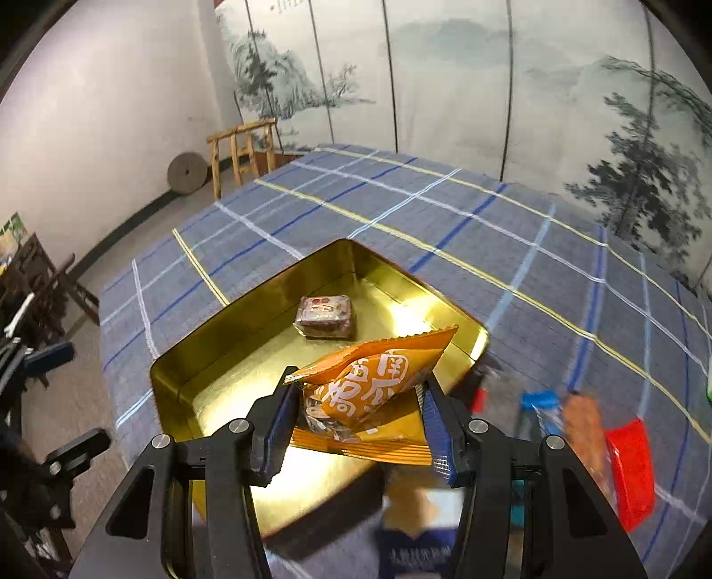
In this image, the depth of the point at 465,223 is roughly 354 mm.
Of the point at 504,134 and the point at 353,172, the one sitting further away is the point at 504,134.
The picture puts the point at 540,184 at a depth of 757 mm.
